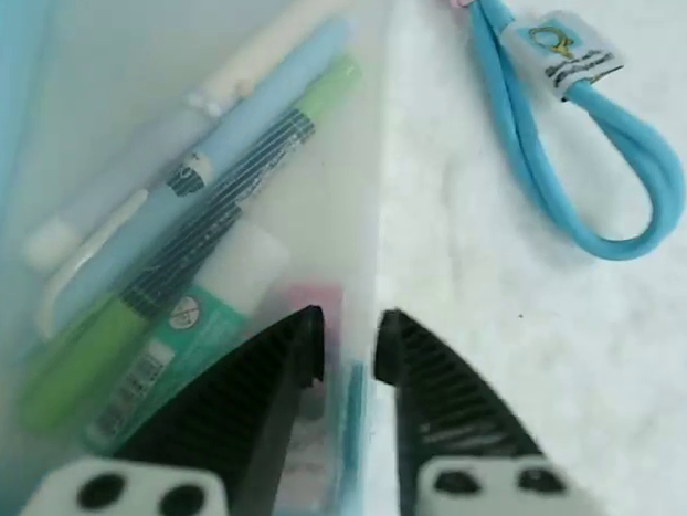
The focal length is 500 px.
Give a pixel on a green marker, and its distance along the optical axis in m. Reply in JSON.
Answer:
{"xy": [71, 374], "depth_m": 0.146}

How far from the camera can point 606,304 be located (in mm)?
161

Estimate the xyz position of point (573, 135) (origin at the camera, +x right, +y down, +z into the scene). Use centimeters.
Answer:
(8.0, -4.3, 17.2)

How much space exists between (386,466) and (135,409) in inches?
2.91

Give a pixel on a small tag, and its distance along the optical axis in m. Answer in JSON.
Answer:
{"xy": [562, 53], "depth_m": 0.157}

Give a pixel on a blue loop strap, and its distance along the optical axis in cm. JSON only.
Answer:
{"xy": [584, 158], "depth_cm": 17.1}

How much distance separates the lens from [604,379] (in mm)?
156

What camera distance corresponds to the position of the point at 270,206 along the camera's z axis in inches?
6.36

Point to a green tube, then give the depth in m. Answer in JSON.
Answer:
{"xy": [155, 362], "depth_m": 0.143}

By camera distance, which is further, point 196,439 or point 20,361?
point 20,361

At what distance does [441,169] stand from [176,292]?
9.4 centimetres

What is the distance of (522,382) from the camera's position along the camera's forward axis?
154 mm

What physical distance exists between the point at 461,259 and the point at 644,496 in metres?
0.091

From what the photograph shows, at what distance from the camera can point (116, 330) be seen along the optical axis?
0.149 meters

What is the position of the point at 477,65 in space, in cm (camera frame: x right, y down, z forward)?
(4.7, -6.8, 17.5)

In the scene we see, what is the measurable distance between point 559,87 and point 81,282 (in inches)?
6.19

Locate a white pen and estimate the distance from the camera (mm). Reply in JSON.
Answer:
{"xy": [265, 53], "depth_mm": 170}

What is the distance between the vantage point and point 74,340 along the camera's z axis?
14.9cm

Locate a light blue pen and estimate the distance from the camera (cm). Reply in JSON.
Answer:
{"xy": [247, 129], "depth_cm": 16.4}

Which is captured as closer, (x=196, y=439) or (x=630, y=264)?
(x=196, y=439)

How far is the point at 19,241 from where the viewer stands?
0.155 meters

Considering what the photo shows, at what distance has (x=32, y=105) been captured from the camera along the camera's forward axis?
164 mm
